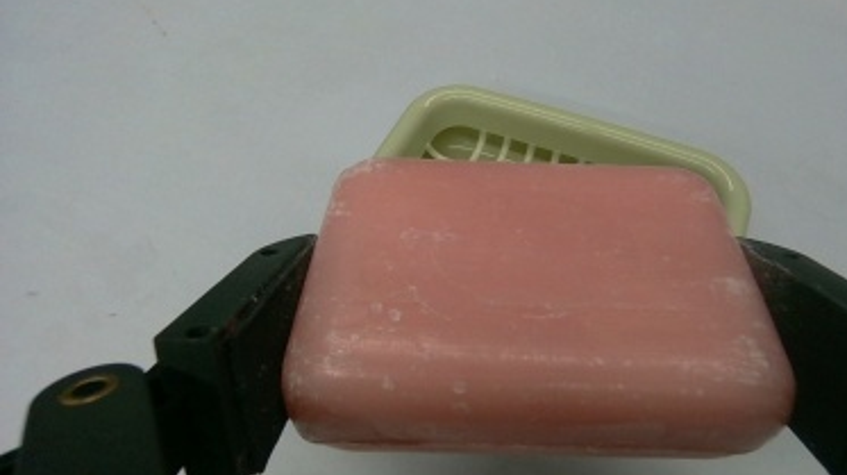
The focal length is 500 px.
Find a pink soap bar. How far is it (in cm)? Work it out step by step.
Position in the image: (532, 317)
Edges: (302, 301), (767, 313)
Apparent size = √((767 - 302)² + (313 - 301)²) = 465 px
Actual size ≈ 7.0 cm
Distance from the camera = focal length · actual size / apparent size = 500 · 7.0 / 465 = 7.5 cm
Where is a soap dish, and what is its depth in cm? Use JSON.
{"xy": [466, 123], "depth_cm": 18.8}
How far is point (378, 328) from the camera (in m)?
0.070
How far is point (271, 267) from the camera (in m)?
0.081
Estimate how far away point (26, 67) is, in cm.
25.6
